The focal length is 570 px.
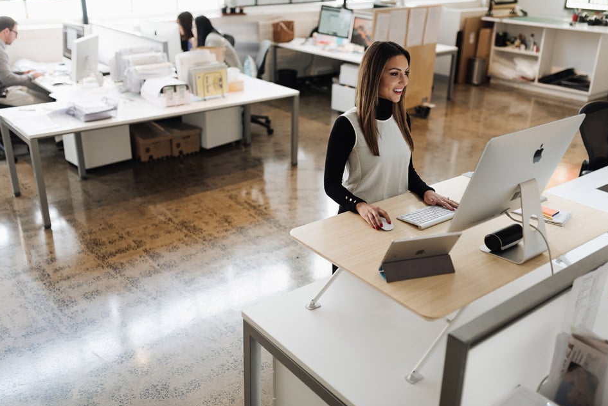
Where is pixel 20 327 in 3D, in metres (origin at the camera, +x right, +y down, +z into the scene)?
(-1.51, 0.66, 3.02)

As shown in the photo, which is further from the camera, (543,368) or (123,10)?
(123,10)

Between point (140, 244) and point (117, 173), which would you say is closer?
point (140, 244)

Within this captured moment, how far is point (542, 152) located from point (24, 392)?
2.41 metres

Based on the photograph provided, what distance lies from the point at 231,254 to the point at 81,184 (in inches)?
71.4

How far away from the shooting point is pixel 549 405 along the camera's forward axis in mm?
1456

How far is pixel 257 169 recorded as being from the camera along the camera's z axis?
5.25m

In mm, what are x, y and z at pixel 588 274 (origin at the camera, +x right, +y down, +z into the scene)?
(726, 183, 1445)

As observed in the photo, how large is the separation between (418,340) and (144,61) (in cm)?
385

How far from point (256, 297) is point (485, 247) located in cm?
164

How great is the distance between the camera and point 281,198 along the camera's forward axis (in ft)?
15.3

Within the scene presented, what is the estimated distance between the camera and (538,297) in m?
1.34

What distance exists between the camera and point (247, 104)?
5024mm

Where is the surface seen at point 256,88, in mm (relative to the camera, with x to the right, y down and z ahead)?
(-438, -1057, 5243)

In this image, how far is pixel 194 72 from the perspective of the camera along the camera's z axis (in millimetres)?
4700

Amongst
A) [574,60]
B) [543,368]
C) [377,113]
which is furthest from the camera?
[574,60]

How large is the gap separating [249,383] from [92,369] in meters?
1.00

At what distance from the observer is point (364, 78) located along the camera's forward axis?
2.33 metres

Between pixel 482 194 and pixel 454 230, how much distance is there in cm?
15

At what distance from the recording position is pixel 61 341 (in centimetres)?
292

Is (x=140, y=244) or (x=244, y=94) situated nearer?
(x=140, y=244)

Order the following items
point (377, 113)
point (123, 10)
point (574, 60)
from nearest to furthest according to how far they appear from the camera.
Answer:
point (377, 113) → point (123, 10) → point (574, 60)

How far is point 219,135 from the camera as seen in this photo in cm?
569
